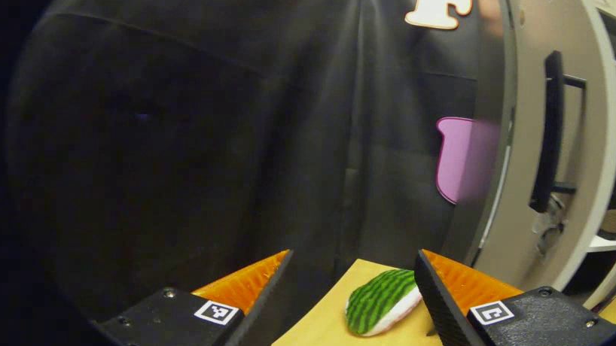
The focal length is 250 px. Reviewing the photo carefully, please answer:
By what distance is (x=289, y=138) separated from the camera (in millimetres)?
552

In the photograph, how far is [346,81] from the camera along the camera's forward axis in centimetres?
65.2

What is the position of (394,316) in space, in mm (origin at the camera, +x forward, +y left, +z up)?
(428, -169, -376)

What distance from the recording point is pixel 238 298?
0.10m

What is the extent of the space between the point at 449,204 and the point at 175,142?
70.8 cm

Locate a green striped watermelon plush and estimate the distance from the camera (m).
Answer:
[382, 301], 0.452 m

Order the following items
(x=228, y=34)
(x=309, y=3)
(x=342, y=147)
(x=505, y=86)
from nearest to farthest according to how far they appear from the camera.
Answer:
1. (x=505, y=86)
2. (x=228, y=34)
3. (x=309, y=3)
4. (x=342, y=147)

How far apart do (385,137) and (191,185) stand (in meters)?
0.55

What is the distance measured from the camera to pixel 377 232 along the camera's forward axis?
775mm

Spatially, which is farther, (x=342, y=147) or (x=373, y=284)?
(x=342, y=147)

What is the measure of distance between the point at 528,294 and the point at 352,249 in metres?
0.80

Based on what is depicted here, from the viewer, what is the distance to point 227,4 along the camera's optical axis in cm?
29.8

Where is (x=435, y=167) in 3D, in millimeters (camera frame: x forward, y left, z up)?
(623, -366, 13)

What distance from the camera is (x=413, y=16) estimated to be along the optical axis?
0.53m

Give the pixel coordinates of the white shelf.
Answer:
[608, 243]

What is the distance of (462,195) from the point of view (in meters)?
0.50

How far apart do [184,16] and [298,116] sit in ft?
1.21

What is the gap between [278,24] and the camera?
410 mm

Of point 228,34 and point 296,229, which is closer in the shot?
point 228,34
